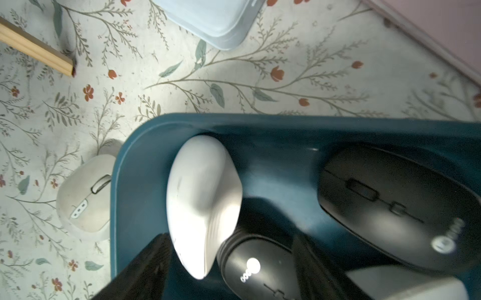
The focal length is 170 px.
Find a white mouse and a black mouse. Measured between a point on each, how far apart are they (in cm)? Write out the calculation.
White mouse: at (204, 185), depth ≈ 11.2 cm
Black mouse: at (408, 209), depth ≈ 10.2 cm
Gap across the image ≈ 12.6 cm
Depth gap = 11.2 − 10.2 = 1.0 cm
Total distance = √(gap across the image² + depth gap²) = √(12.6² + 1.0²) = 12.6 cm
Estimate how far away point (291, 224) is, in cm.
14.5
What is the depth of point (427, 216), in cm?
9.8
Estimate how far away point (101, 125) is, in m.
0.192
